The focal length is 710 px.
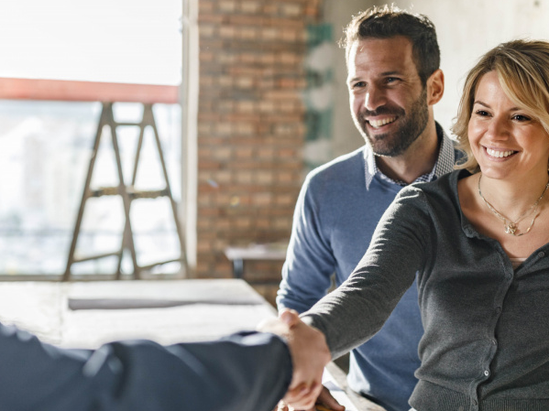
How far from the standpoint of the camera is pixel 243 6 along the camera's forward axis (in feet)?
18.0

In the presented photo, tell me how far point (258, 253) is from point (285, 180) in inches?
30.9

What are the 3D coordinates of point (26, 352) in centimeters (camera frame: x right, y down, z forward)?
(-27, 16, 78)

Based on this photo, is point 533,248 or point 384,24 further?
point 384,24

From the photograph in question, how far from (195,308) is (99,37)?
3469mm

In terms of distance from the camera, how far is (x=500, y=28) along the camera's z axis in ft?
12.3

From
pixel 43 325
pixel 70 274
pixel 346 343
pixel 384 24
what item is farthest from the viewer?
pixel 70 274

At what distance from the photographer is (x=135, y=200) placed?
17.7 feet

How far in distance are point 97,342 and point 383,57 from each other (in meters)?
1.29

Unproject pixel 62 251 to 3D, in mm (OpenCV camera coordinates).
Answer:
(-1704, 371, 5847)

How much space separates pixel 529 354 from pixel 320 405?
1.74 feet

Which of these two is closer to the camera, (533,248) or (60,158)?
(533,248)

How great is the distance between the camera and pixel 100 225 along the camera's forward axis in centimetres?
583

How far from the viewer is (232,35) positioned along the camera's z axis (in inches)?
216

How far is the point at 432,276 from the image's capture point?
1.57 m

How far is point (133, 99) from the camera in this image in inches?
227

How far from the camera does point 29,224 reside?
227 inches

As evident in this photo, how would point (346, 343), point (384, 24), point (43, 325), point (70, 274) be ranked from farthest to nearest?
point (70, 274) > point (43, 325) > point (384, 24) > point (346, 343)

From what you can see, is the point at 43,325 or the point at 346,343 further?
the point at 43,325

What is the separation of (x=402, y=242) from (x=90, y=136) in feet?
15.3

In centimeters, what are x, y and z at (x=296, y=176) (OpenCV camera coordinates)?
(18, -23, 568)

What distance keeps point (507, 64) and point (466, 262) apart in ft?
1.52

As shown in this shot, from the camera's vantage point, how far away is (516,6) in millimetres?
3569
